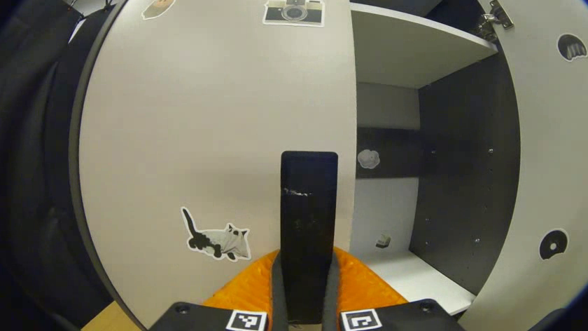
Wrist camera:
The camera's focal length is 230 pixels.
point [182, 270] depth value (inches): 6.1
point [317, 217] depth value (inches): 4.9
point [464, 113] depth value (inches): 11.4
point [318, 242] depth value (inches): 4.9
point [240, 13] depth value (inches): 5.7
